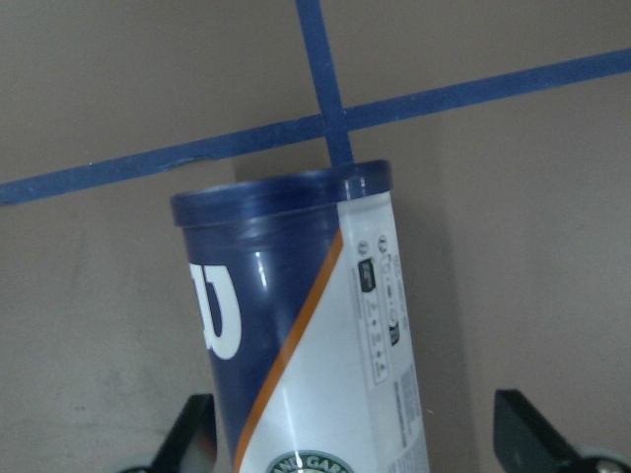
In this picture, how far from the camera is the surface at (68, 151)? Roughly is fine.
Approx. 0.20 m
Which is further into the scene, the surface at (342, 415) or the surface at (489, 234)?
The surface at (489, 234)
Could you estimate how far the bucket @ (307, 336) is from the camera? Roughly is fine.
Approx. 0.14 m
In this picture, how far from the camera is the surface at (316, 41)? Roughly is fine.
Approx. 0.19 m
